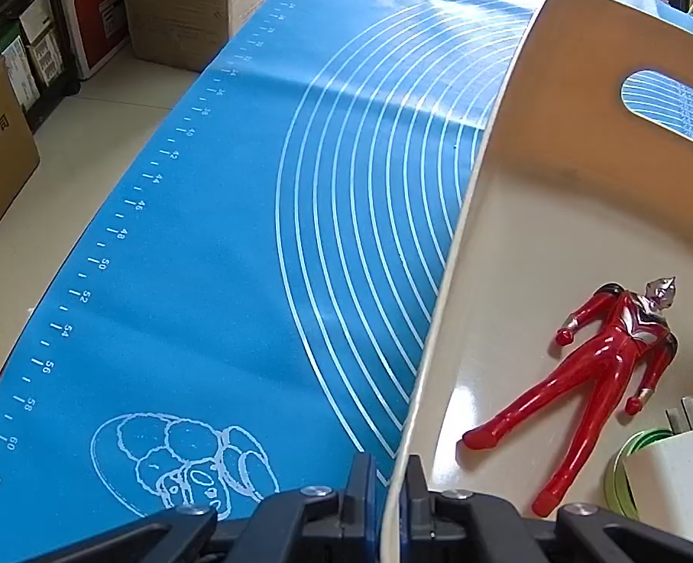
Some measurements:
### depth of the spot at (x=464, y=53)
The depth is 39.6 centimeters.

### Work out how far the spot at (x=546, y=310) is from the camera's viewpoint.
That's 27.5 centimeters.

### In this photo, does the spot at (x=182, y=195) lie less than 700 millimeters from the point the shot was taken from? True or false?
true

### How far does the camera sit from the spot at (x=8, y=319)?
Maybe 74.3 centimeters.

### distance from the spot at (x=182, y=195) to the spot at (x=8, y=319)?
Roughly 61.5 centimeters in a straight line.

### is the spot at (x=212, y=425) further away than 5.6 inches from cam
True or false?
true

